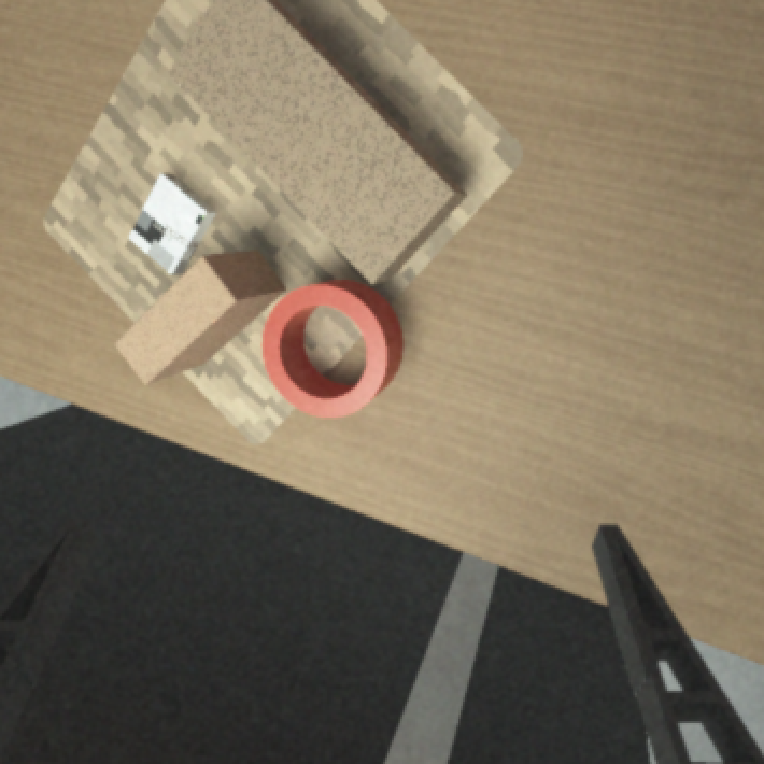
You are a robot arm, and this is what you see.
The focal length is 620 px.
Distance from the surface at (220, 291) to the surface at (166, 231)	12.4 centimetres
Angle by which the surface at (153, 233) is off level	0°
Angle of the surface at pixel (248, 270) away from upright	0°
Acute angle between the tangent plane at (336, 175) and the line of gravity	90°
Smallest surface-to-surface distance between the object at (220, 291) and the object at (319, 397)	1.4 centimetres
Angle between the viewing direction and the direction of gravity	23°
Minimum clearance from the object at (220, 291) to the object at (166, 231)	3.3 centimetres
